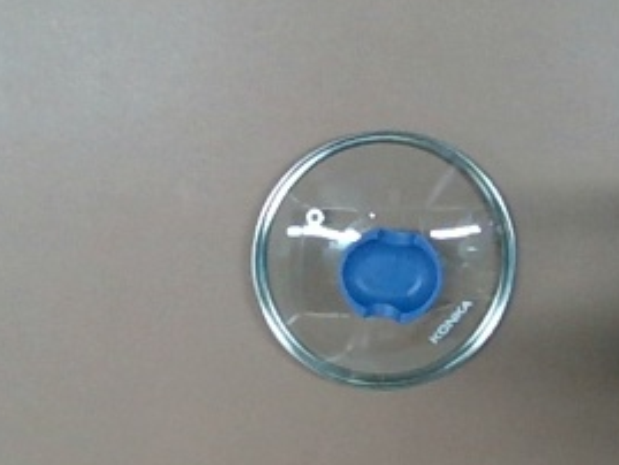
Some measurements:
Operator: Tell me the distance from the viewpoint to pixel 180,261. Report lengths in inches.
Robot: 23.5 in.
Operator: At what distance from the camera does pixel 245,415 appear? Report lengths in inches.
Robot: 24.1 in.
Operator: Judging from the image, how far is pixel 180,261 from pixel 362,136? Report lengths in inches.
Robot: 5.7 in.
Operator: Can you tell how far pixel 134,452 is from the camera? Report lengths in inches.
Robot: 24.2 in.
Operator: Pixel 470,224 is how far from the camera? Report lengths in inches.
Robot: 23.4 in.
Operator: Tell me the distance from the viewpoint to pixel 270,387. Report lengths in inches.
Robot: 24.0 in.
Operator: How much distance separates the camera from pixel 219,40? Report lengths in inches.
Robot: 22.8 in.
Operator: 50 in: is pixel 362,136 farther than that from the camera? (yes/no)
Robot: No.
